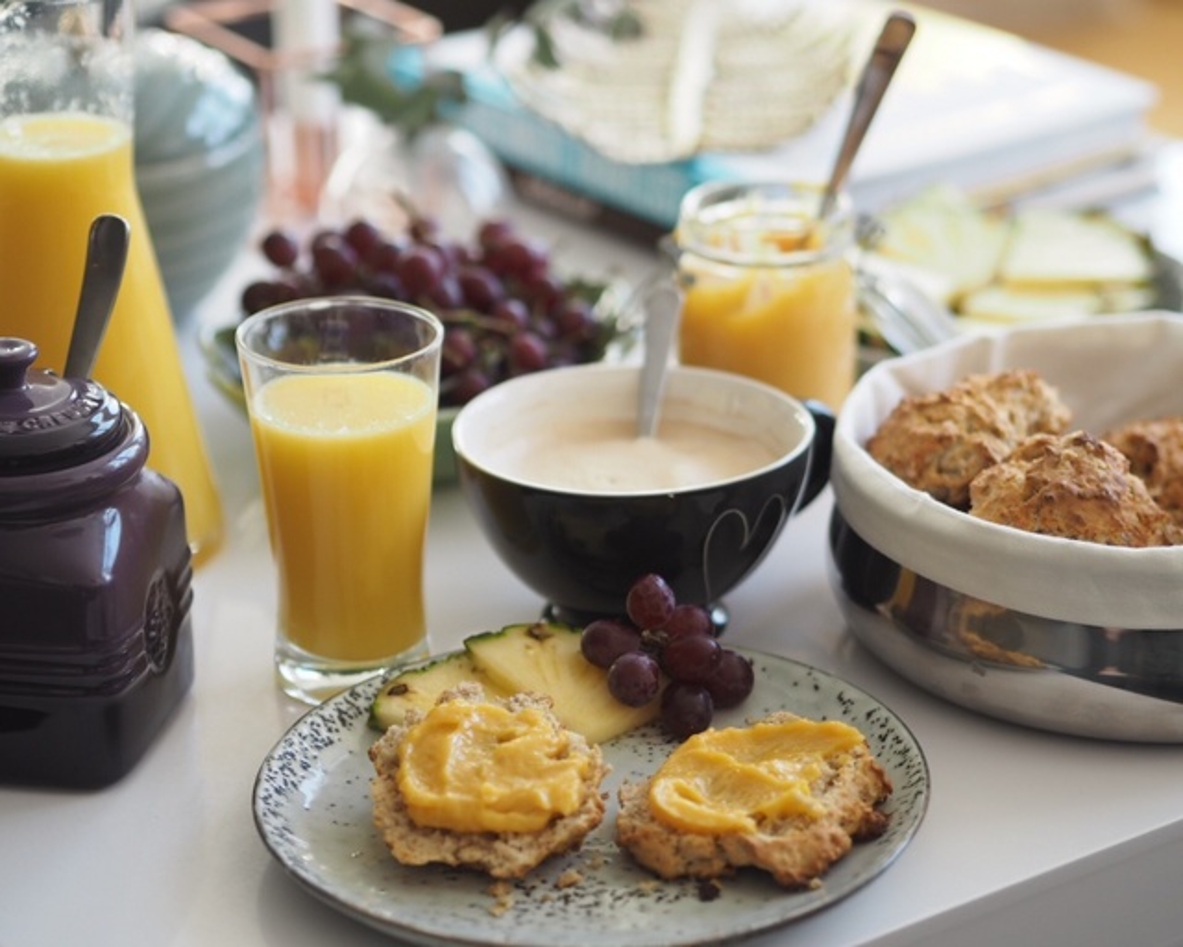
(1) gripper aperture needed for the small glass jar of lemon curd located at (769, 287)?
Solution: About 0.072 m, judging by the image.
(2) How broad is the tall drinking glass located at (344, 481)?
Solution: That'd be about 0.055 m.
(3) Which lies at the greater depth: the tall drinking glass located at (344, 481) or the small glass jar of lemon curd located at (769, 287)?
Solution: The small glass jar of lemon curd is further away.
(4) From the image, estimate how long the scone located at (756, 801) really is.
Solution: I'd put the scone located at (756, 801) at 0.082 m.
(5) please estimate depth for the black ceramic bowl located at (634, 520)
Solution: Approximately 0.820 m.
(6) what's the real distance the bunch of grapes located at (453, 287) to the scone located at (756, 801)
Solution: About 0.321 m.
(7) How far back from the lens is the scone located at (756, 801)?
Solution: Close to 0.737 m.
